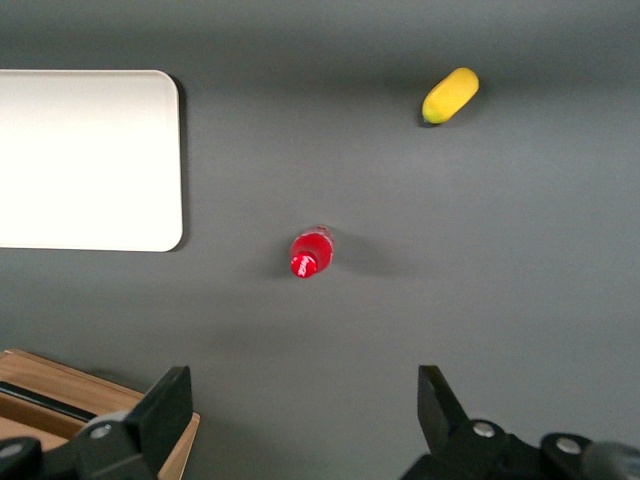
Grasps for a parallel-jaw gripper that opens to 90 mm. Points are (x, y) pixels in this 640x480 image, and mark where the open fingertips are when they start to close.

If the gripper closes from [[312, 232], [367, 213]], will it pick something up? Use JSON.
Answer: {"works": false, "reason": "misses"}

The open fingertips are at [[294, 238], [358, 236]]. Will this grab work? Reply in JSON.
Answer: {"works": false, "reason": "slips"}

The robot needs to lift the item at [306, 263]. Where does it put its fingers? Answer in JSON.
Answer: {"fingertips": [[302, 229], [317, 289]]}

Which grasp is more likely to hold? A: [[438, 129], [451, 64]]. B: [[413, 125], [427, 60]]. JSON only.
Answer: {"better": "A", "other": "slips"}

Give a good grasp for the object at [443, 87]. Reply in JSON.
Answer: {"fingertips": [[431, 82], [462, 115]]}

